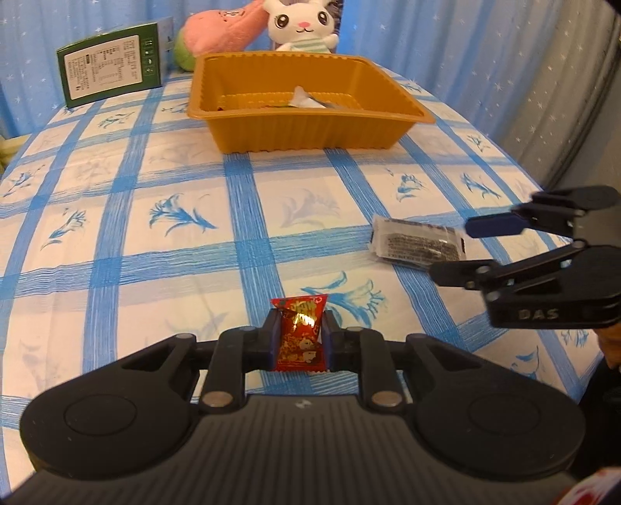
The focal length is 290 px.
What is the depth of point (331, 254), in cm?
22.6
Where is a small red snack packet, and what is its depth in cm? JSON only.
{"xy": [300, 335], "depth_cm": 14.4}
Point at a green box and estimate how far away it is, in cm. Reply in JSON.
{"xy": [113, 64], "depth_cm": 35.0}
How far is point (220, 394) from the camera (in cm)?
6.1
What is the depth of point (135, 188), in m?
0.248
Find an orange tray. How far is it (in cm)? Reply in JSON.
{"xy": [310, 131], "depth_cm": 29.0}
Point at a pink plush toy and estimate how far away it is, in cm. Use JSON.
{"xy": [225, 27], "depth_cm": 43.3}
